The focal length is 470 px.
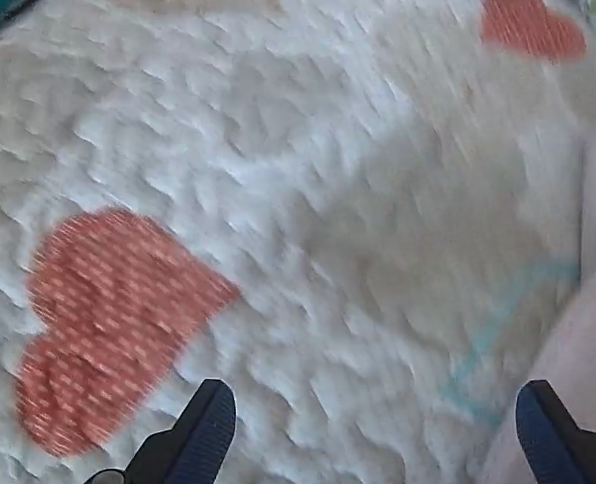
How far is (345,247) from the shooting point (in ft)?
0.604

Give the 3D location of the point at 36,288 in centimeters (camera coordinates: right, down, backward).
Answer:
(-10.2, 1.7, -15.9)

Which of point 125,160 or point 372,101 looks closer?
point 125,160

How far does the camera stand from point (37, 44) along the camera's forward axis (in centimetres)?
20.8

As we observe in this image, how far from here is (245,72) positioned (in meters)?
0.217

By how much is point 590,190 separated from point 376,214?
129mm

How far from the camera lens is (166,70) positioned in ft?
0.693

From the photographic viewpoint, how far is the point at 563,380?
15.9 centimetres

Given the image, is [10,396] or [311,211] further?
[311,211]

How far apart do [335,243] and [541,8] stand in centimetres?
25.6

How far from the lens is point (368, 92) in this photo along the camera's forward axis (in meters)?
0.220

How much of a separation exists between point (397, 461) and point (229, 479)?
5.9 centimetres

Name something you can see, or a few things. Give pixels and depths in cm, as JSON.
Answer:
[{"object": "quilt", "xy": [245, 179], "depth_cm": 19.1}]

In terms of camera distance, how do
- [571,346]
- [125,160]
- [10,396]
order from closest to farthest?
[10,396] → [571,346] → [125,160]

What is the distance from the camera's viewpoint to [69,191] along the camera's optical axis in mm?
179

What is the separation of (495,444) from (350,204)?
0.112 metres

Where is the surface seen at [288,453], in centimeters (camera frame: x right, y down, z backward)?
(-0.5, 7.0, -14.4)

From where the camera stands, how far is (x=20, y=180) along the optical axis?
0.176 m
